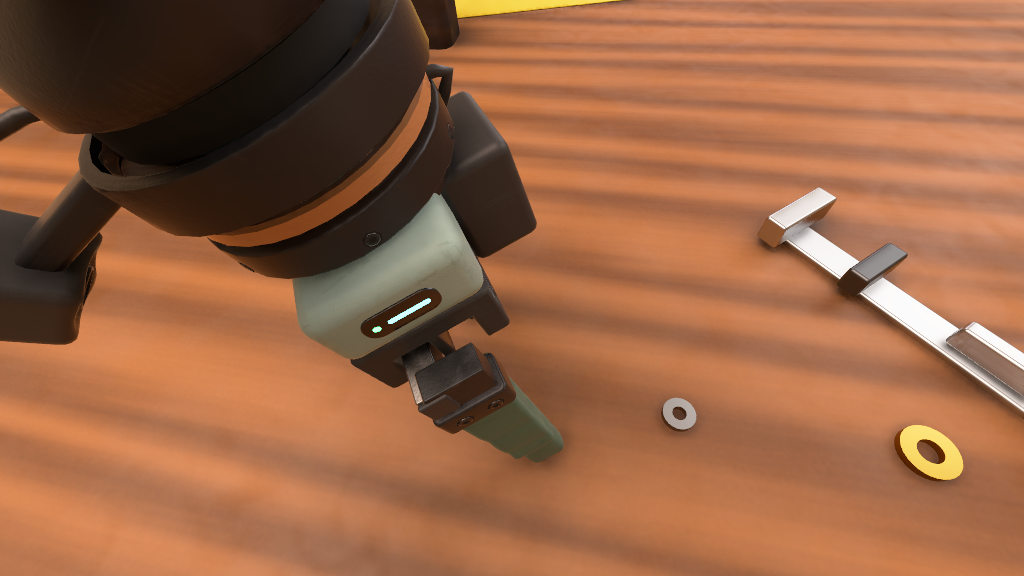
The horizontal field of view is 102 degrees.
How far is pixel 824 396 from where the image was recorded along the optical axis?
21.2 cm

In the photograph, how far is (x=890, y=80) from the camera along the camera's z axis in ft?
1.202

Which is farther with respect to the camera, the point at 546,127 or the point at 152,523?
the point at 546,127

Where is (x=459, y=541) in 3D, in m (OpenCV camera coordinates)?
(-0.024, 0.114, 0.187)

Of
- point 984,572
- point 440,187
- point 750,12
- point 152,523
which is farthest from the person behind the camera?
point 750,12

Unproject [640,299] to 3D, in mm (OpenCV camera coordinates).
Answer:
(78, 7, 254)

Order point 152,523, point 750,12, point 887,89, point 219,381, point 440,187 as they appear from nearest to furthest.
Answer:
point 440,187 → point 152,523 → point 219,381 → point 887,89 → point 750,12

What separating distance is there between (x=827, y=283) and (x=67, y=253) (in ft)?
1.083

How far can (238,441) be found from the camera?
0.725 ft

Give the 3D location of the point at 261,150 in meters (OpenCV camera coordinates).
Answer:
(-0.037, -0.020, 0.062)

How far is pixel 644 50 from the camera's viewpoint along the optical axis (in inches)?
16.83

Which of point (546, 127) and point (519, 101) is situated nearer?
point (546, 127)

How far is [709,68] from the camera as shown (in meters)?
0.399

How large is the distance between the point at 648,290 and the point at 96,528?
0.312 metres

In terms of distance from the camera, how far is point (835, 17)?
1.438 feet

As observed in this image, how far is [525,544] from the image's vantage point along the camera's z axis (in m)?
0.184

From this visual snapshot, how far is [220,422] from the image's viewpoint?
22.8 cm

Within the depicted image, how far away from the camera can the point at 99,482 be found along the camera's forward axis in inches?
8.41

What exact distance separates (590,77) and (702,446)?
347 mm

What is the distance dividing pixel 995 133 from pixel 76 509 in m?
0.637

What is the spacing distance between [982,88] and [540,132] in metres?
0.373

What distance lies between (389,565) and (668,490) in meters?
0.130

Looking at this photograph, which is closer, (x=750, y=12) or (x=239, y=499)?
(x=239, y=499)
